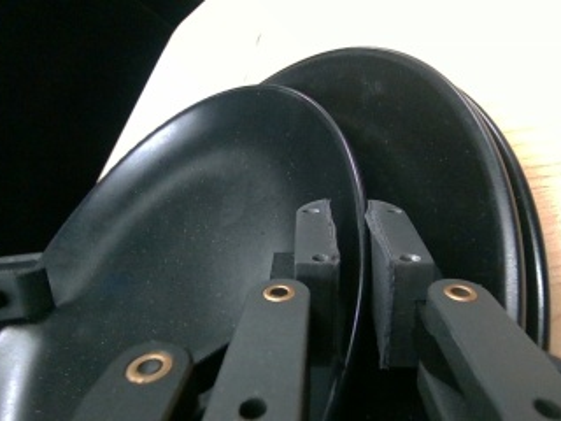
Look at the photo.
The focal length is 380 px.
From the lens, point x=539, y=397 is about 0.043 metres away.
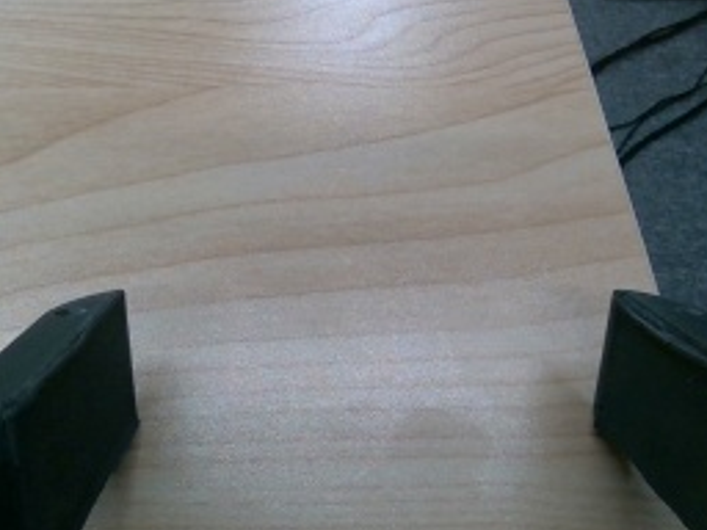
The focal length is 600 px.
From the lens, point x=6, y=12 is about 0.145 metres away.
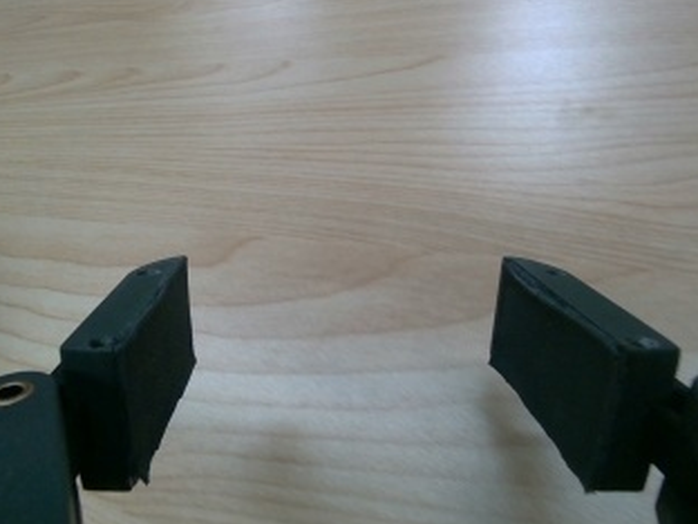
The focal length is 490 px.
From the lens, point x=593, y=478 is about 0.074 metres away.
